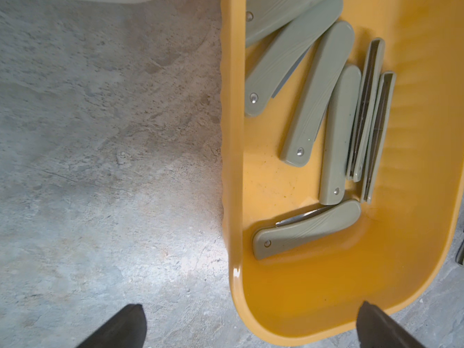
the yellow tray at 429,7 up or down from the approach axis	up
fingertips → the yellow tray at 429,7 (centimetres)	21.9
